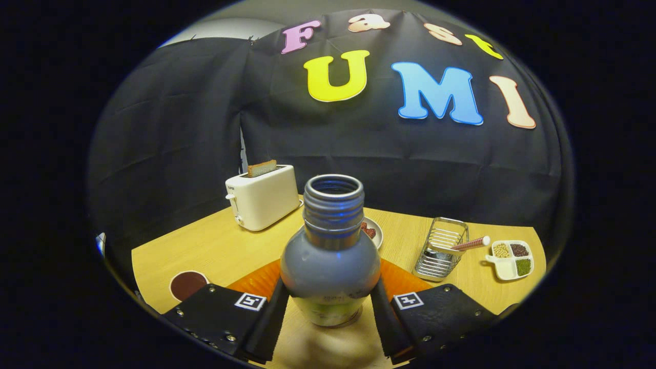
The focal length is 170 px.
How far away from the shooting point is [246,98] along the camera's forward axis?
2.394 feet

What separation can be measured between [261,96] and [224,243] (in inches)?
31.14

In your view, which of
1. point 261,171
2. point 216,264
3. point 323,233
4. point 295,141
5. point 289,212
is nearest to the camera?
point 323,233

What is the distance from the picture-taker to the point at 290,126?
656mm

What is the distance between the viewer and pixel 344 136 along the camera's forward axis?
1.857 feet

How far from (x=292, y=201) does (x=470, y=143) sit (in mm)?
615

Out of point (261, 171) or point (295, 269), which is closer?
point (295, 269)

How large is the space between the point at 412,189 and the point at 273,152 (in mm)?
622

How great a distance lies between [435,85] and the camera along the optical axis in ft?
1.200

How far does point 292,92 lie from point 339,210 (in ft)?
2.449

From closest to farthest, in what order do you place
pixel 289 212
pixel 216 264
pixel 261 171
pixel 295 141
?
pixel 216 264, pixel 261 171, pixel 289 212, pixel 295 141

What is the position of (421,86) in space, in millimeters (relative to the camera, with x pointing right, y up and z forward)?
(295, 396, 391)

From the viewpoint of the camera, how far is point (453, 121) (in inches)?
15.13

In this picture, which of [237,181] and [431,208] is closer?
[237,181]

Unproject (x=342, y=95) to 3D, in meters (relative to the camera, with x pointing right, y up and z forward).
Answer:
(0.039, 0.402, 0.518)

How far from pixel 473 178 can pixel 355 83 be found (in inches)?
21.67

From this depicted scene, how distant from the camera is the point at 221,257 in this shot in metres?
0.301

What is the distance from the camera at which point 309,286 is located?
7.9 cm

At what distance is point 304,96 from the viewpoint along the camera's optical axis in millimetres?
582

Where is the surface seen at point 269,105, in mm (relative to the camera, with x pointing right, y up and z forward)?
(-299, 473, 674)

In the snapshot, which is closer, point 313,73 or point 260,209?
point 260,209

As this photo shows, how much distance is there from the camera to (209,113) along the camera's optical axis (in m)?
0.633

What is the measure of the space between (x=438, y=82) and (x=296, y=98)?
56.1 centimetres
